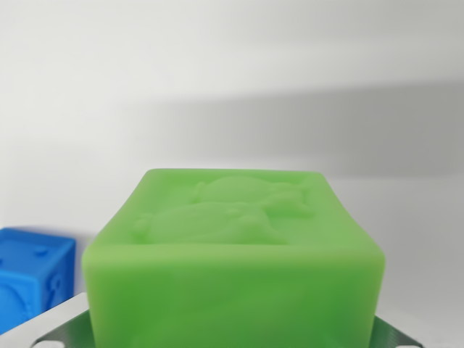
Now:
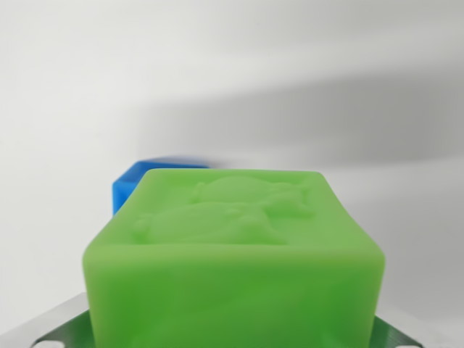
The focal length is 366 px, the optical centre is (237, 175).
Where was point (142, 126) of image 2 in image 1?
[9, 197]
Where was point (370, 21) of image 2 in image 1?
[236, 121]
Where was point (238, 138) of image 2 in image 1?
[106, 218]
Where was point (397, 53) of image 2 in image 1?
[263, 153]
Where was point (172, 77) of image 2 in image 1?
[38, 154]
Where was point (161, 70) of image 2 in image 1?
[27, 146]
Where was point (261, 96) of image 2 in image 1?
[129, 180]
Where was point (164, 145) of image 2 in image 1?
[31, 217]
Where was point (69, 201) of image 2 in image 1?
out of view
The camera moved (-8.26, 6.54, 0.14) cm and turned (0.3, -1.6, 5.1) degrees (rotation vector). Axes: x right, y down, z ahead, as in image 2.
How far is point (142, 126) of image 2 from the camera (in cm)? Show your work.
Same point in image 1: (9, 197)
Lens distortion: small
Corrected for the turn = (9, 197) rotated by (-0.3, 1.6, -5.1) degrees = (26, 218)
Shift in x = 26 − 142 = -116 px
Pixels from centre = 26 − 237 = -211 px
Depth = (focal length × move right − pixels from centre × move ahead) ÷ shift = (366 × (-8.26) − (-211) × 0.14) ÷ (-116) = (-3023.16 − (-29.54)) ÷ (-116) = -2993.62 ÷ (-116) = 25.8 cm
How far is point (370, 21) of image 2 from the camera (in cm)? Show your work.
Same point in image 1: (236, 121)
Lens distortion: small
Corrected for the turn = (236, 121) rotated by (-0.3, 1.6, -5.1) degrees = (241, 123)
Shift in x = 241 − 370 = -129 px
Pixels from centre = 241 − 237 = 4 px
Depth = (focal length × move right − pixels from centre × move ahead) ÷ shift = (366 × (-8.26) − 4 × 0.14) ÷ (-129) = (-3023.16 − 0.56) ÷ (-129) = -3023.72 ÷ (-129) = 23.4 cm
